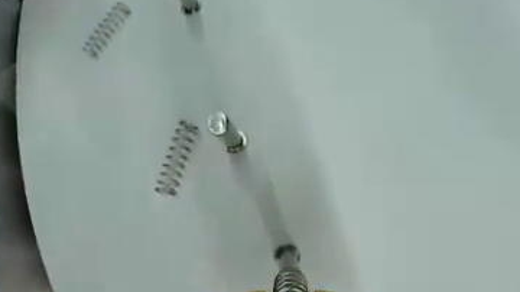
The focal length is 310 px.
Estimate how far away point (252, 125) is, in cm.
21.1
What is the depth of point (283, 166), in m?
0.207
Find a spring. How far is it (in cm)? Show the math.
Position in the image: (185, 133)
Edges: (164, 194), (189, 123)
Size in pixels = sqrt((189 - 164)^2 + (194 - 123)^2) = 75 px
Actual size: about 5.3 cm
Depth = focal length * actual size / size in pixels = 310 * 5.3 / 75 = 21.9 cm
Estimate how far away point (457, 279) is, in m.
0.198
